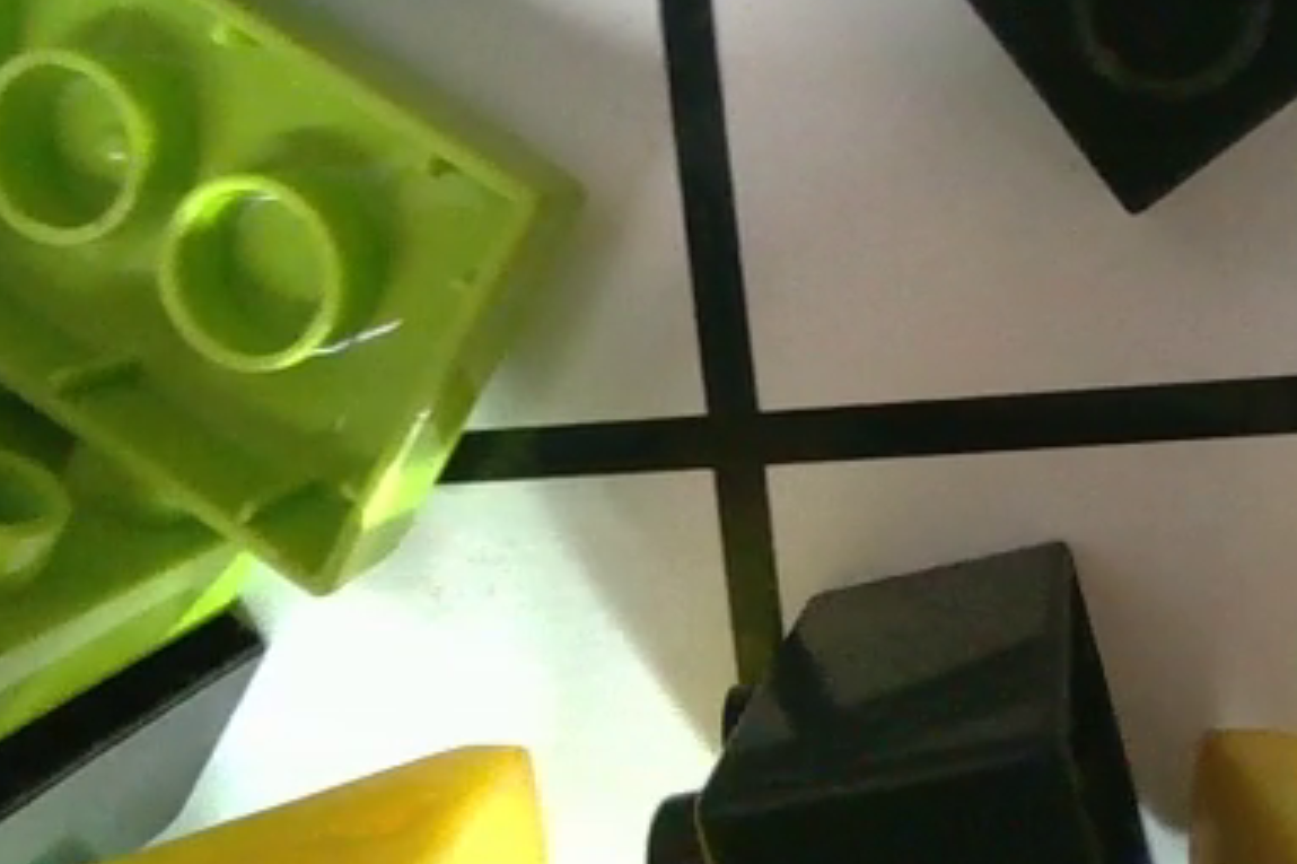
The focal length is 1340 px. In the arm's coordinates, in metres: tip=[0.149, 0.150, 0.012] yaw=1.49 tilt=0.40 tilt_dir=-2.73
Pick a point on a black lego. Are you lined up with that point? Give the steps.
Black lego: at (919, 848)
Where the gripper would land: (861, 813)
Gap right in the image ≈ 0.007 m
Gap up in the image ≈ 0.010 m (as if seen from straight overhead; perspective puts the point's pixel below the landing spot)
Image right, in the arm's axes = (cos(yaw), sin(yaw)) = (cos(1.49), sin(1.49)) = (0.081, 0.997)
Image up, in the arm's axes = (-sin(yaw), cos(yaw)) = (-0.997, 0.081)
Move = gap right * image right + gap up * image up = 0.007 * (0.081, 0.997) + 0.010 * (-0.997, 0.081) = (-0.009, 0.008) m
Goal = tip + move = (0.149, 0.150) + (-0.009, 0.008) = (0.140, 0.158) m
Distance to move = sqrt((-0.009)^2 + 0.008^2) = 0.012 m
Lined up (within 0.02 m)? 0.012 < 0.02, so yes
